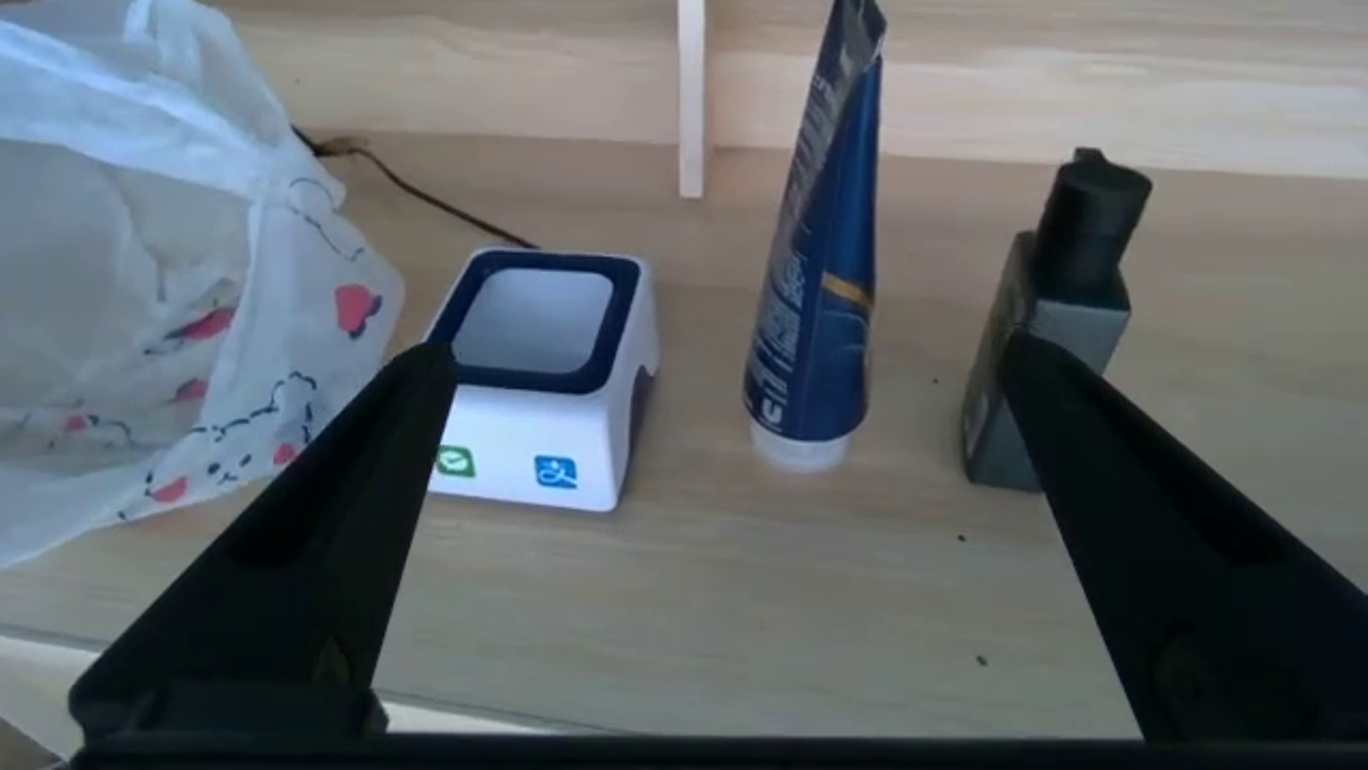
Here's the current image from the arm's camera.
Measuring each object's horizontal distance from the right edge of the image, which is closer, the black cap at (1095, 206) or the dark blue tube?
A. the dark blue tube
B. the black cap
B. the black cap
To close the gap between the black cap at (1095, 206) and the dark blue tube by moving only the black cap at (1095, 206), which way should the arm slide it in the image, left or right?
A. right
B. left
B. left
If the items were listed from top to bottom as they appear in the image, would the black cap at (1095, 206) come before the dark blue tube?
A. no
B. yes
B. yes
